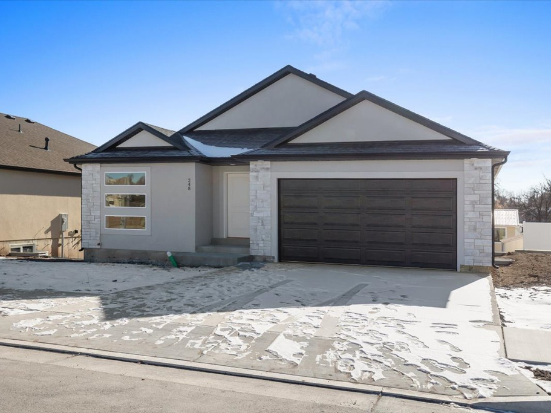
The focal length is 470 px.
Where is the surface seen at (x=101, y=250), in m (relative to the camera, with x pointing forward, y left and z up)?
(15.08, 5.49, -1.40)

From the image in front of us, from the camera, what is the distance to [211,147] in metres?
15.4

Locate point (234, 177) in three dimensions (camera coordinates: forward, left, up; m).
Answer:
(15.03, 1.30, 0.92)

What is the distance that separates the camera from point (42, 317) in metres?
7.66

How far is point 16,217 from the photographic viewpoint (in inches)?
771

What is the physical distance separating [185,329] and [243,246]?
742 centimetres

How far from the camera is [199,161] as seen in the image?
14091 millimetres

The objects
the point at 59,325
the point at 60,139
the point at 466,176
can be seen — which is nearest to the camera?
the point at 59,325

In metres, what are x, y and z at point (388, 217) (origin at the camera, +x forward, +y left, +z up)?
(12.15, -2.93, -0.30)

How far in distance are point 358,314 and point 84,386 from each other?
4113 millimetres

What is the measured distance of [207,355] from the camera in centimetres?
577

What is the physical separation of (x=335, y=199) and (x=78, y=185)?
15373 mm

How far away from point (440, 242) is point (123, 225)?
9.41 m

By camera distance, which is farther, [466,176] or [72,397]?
[466,176]

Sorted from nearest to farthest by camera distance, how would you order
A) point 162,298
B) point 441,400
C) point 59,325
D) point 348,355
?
1. point 441,400
2. point 348,355
3. point 59,325
4. point 162,298

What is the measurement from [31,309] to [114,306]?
54.8 inches

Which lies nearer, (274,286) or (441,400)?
(441,400)

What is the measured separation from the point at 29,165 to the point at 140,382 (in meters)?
17.6

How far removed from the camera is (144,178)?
14581 mm

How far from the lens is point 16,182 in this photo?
772 inches

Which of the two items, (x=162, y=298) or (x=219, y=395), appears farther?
(x=162, y=298)

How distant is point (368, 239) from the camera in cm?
1233

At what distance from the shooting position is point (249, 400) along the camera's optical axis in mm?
4530
